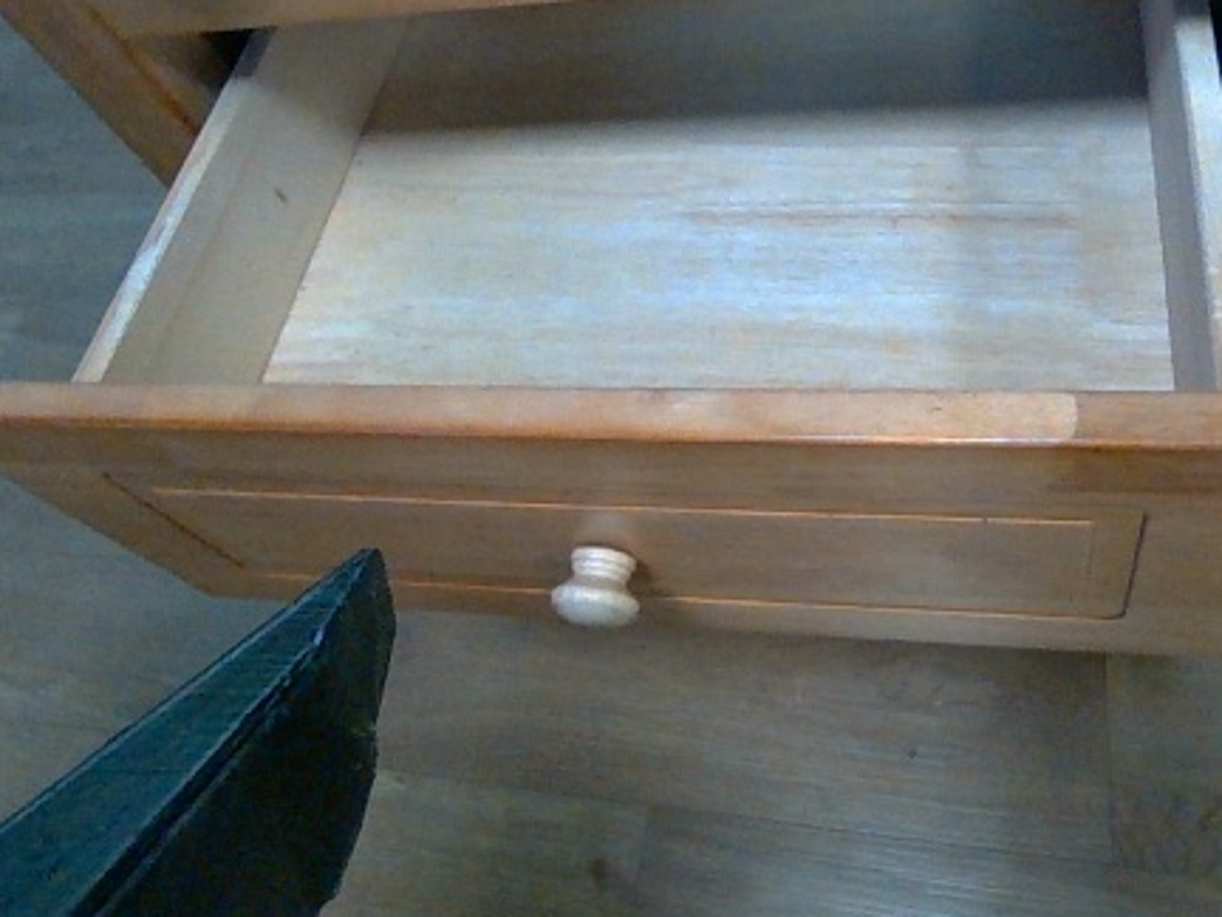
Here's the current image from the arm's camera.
Can the hand, opened 0.86 centimeters, get around the round knob at pixel (592, 587)?
=> No
From the camera, how far is the round knob at pixel (592, 587)?
=> Roughly 31.2 centimeters
how far is it the round knob at pixel (592, 587) to the drawer at pixel (827, 558)
=> Roughly 6.6 centimeters
